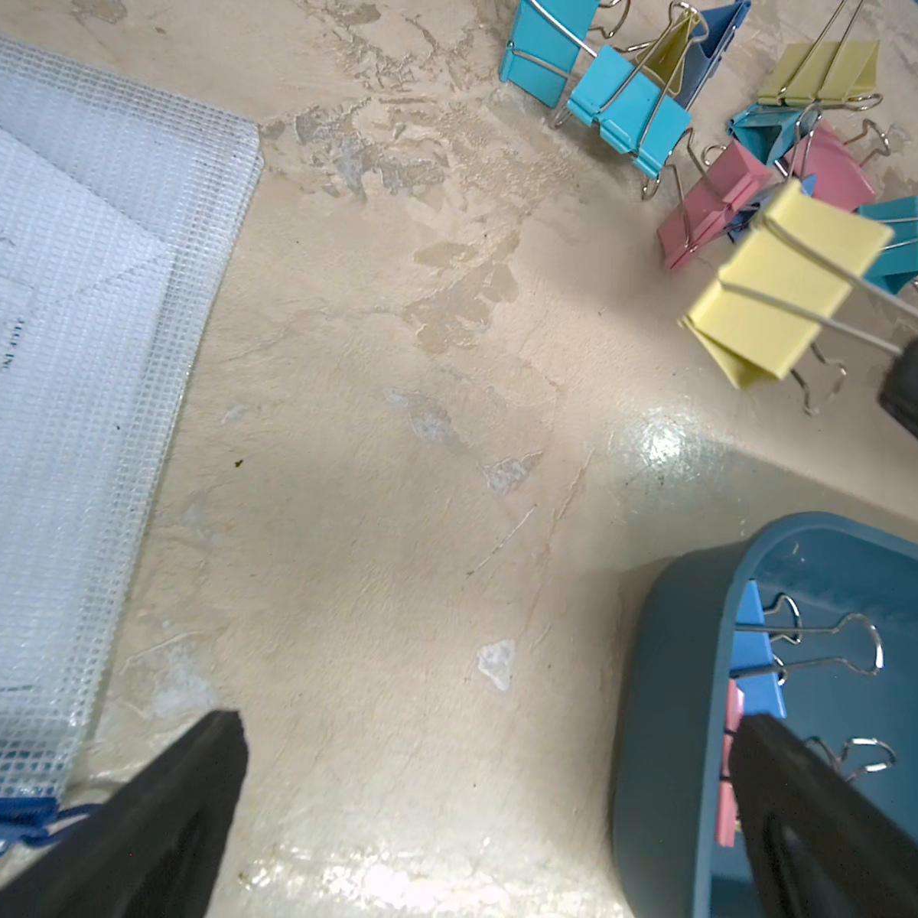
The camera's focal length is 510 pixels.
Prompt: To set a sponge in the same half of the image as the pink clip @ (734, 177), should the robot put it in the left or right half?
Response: right

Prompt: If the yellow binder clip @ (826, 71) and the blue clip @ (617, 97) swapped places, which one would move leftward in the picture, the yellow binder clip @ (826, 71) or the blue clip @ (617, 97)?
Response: the yellow binder clip

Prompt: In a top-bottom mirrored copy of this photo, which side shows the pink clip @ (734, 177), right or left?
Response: right

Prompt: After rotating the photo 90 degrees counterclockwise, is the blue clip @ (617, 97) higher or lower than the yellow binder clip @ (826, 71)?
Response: lower

